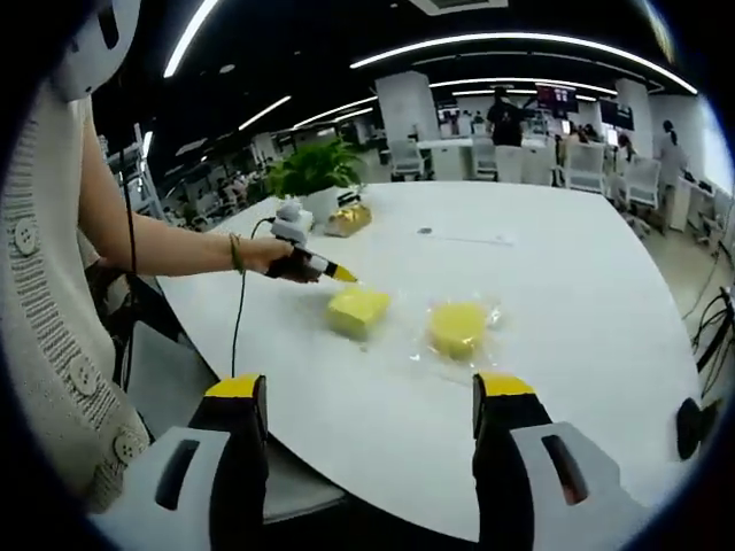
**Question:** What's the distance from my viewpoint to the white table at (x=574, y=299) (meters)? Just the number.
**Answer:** 0.318

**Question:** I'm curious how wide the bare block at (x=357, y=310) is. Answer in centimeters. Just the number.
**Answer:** 9.6

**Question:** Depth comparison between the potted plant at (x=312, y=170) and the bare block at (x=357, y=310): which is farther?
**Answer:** potted plant

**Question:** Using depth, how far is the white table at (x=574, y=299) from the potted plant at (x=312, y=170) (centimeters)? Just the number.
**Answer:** 83.1

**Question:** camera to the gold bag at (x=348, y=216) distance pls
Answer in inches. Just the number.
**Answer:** 29.4

